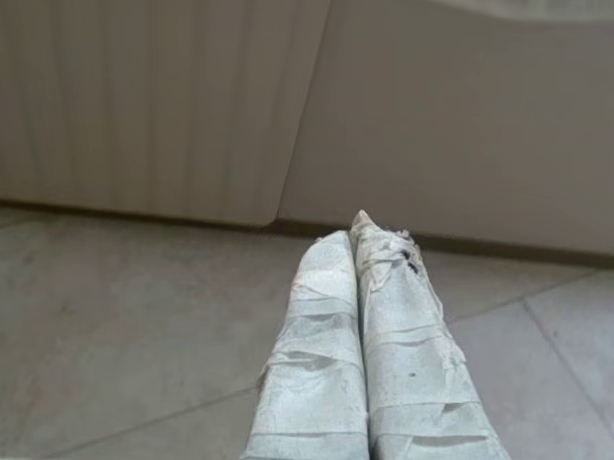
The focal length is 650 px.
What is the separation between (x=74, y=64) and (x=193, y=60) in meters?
0.123

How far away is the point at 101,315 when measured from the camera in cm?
81.5

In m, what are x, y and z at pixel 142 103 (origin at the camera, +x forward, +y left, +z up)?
(0.718, 0.181, 0.138)

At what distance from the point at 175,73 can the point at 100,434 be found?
413 mm

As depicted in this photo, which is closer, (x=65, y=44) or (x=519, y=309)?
(x=65, y=44)

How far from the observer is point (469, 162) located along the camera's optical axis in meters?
0.820

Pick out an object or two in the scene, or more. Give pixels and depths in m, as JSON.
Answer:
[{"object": "cabinet", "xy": [97, 70], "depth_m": 0.683}]

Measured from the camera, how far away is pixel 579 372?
0.900m

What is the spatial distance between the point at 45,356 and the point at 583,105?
700mm

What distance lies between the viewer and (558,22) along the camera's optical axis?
66.3 centimetres

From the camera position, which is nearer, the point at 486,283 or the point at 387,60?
the point at 387,60

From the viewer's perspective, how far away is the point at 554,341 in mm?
919

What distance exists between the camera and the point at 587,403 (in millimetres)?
874

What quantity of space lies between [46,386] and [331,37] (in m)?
0.512

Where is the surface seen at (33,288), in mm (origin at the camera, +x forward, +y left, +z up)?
(821, 353, -75)

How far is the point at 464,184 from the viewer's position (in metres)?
0.851

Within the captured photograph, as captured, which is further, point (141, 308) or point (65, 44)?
point (141, 308)

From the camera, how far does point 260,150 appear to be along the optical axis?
77.9 centimetres
